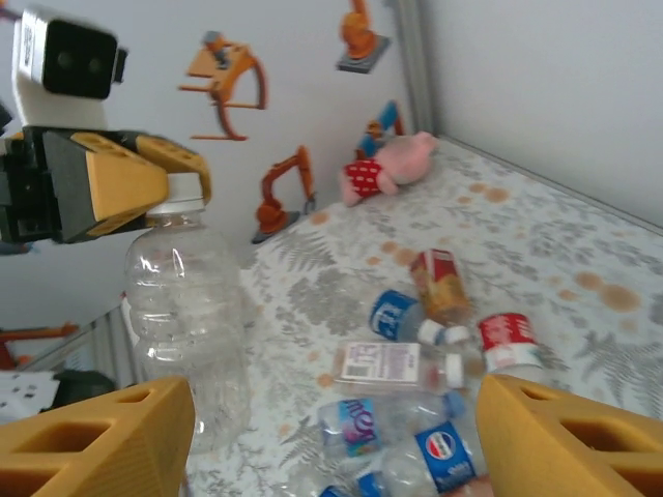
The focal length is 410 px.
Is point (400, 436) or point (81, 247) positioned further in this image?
point (81, 247)

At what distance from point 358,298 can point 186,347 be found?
42.8 centimetres

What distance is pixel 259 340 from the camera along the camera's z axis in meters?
0.638

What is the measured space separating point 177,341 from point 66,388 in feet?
1.142

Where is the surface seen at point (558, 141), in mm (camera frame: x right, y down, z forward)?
(388, -182, 694)

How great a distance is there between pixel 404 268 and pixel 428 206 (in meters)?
0.153

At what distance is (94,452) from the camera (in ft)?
0.201

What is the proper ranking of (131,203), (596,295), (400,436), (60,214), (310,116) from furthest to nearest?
(310,116)
(596,295)
(400,436)
(60,214)
(131,203)

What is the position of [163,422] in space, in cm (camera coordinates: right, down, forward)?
(-3.3, 3.5, 8.0)

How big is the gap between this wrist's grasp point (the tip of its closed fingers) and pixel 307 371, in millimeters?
501

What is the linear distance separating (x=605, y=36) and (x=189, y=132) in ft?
2.097

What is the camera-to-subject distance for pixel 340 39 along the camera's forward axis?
75.2 cm

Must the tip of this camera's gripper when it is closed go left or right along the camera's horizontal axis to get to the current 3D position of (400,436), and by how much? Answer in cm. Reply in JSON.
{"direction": "right", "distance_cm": 7.3}

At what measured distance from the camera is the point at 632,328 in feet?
1.587

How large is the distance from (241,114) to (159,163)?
0.524 m

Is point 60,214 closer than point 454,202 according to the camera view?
Yes

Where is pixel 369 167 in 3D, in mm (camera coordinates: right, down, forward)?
(71, -155, 787)

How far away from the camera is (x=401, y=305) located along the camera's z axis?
0.529 meters

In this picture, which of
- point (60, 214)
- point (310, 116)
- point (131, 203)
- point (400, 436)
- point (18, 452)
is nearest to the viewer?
point (18, 452)

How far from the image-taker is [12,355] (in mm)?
745

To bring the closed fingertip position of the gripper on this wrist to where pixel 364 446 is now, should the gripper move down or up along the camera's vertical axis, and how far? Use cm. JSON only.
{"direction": "down", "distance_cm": 18.0}

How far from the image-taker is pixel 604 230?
1.953 feet

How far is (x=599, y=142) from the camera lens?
0.629m

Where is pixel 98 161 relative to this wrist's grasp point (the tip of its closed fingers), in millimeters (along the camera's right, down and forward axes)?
(-120, -79, 114)

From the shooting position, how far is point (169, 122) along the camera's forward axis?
0.681 m

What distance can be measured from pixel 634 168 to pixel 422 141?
1.091 feet

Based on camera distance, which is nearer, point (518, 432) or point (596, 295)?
point (518, 432)
